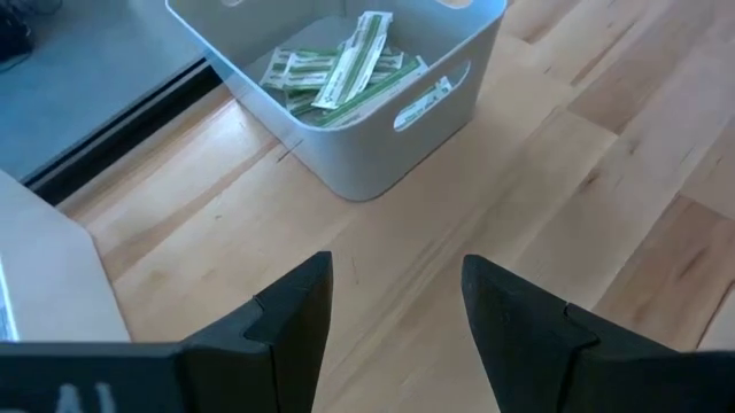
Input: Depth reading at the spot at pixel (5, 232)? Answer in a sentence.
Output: I'd say 17.9 centimeters.
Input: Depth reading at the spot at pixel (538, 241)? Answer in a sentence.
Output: I'd say 21.6 centimeters.
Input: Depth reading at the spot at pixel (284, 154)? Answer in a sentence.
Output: I'd say 27.5 centimeters.
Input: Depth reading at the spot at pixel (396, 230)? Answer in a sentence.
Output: I'd say 23.3 centimeters.
